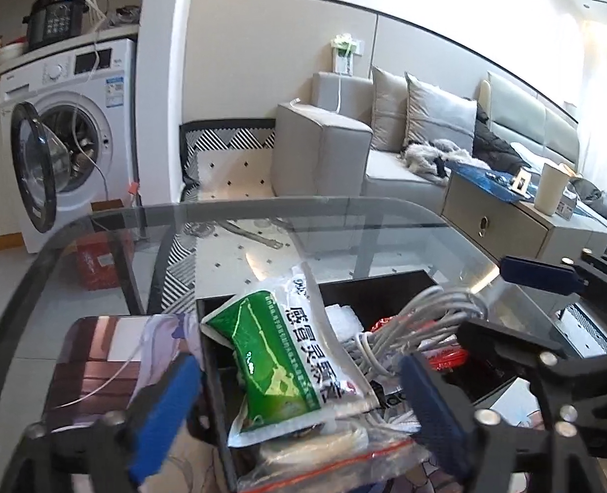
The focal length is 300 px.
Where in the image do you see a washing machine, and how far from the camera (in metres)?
[71, 133], 0.833 metres

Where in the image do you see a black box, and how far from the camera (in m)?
[377, 286], 0.220 m

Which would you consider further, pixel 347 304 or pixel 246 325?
pixel 347 304

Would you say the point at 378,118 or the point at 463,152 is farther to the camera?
the point at 378,118

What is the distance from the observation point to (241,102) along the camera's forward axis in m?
1.497

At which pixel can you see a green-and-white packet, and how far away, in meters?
(284, 365), 0.128 meters

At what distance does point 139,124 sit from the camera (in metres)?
0.947

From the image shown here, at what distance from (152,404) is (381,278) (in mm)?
180

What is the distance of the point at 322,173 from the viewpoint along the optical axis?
1.020 metres

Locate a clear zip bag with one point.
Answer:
(328, 469)

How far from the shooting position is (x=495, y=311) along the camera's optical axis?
12.51 inches

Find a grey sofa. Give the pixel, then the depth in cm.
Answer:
[353,148], 97.9 cm

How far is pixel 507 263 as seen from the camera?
6.43 inches

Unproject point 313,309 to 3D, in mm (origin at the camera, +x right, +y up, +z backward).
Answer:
(5, -31, -146)

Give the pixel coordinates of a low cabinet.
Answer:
[515, 227]

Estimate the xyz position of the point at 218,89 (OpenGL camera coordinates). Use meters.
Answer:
(-0.445, 0.851, -1.424)

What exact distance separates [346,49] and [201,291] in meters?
1.608

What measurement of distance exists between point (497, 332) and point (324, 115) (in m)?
1.157

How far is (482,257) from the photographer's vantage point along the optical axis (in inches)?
17.13

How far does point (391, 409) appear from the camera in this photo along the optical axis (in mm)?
149

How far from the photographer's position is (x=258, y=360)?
0.129 m

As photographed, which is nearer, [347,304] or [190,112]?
[347,304]

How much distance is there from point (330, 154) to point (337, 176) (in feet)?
0.290
